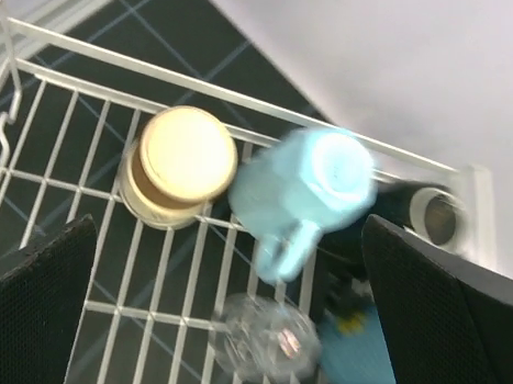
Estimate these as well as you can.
Looking at the picture, what's the actual width of the light blue mug located at (304, 188)? In mm, please.
81mm
which is deeper the dish rack or the light blue mug located at (304, 188)
the dish rack
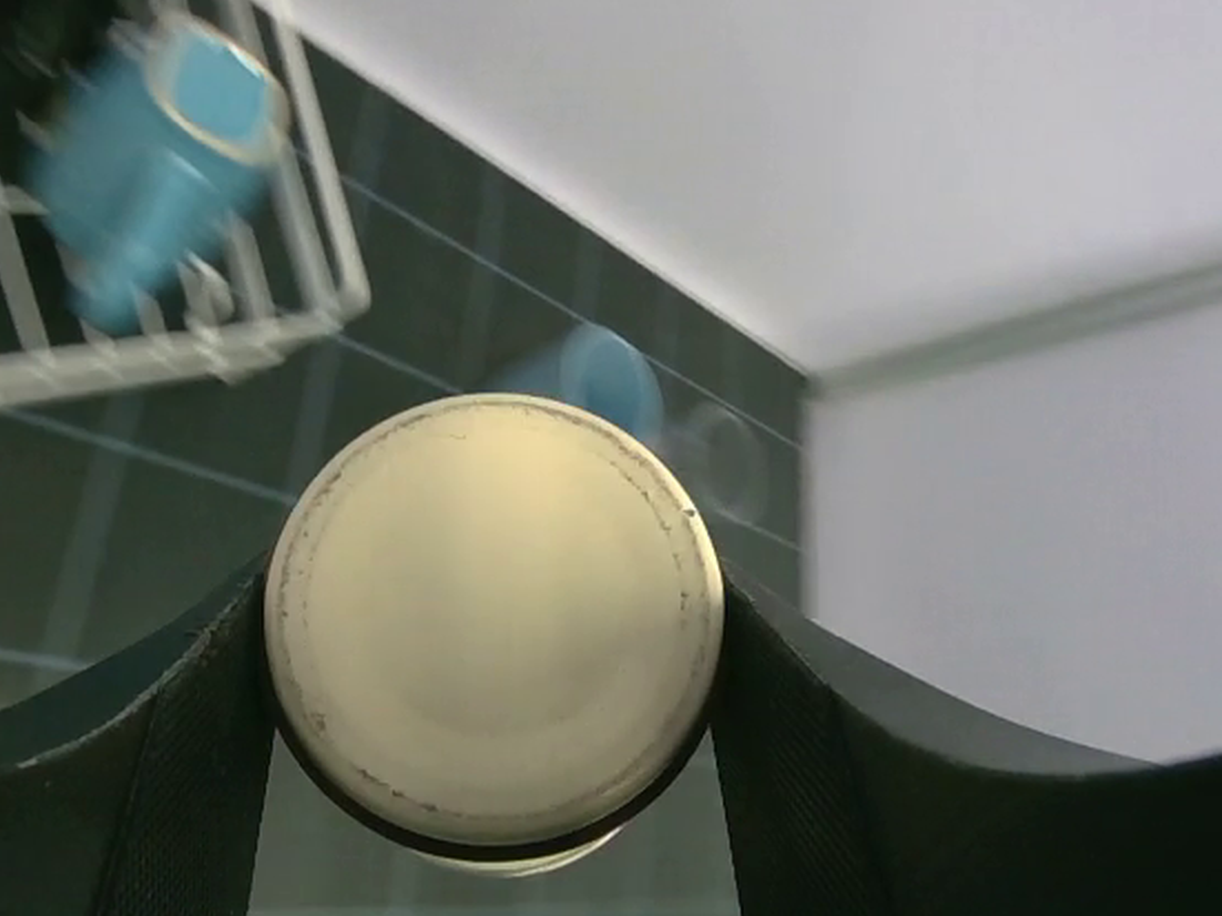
which is deeper the light blue tumbler located at (593, 371) or the light blue mug located at (169, 138)
the light blue tumbler
